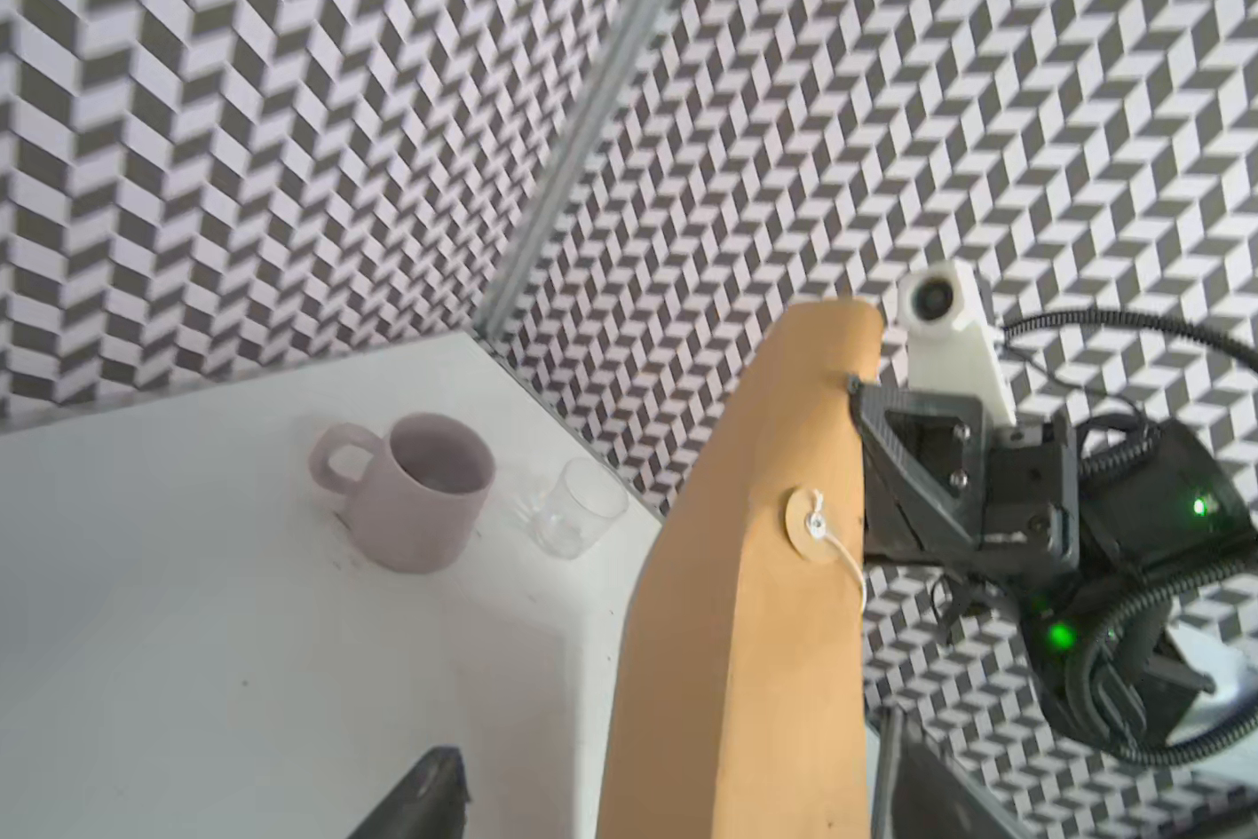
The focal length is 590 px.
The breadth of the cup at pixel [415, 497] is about 14.2 cm.
